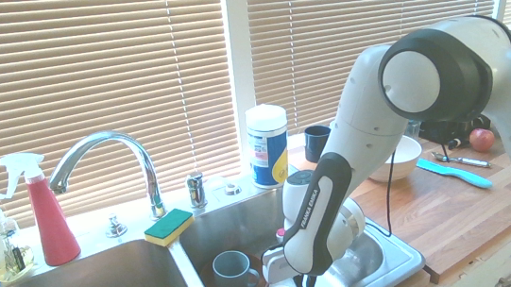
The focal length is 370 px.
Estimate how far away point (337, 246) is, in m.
0.66
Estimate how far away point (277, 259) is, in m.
0.80
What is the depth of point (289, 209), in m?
0.76
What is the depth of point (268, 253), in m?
0.80
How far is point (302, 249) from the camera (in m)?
0.64
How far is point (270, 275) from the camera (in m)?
0.81
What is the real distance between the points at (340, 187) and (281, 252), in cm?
30.6
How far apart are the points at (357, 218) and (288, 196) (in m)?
0.14
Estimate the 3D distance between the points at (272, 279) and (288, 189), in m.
0.22
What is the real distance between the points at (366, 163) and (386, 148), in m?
0.04
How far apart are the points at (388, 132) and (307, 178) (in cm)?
23.1
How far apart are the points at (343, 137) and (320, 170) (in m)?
0.06
